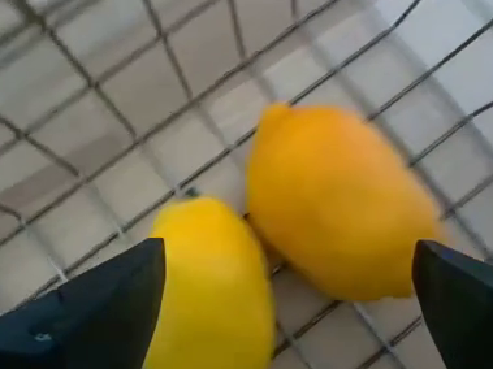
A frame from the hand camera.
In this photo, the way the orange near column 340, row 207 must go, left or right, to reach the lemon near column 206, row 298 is left.
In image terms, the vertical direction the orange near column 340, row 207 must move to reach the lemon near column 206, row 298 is down.
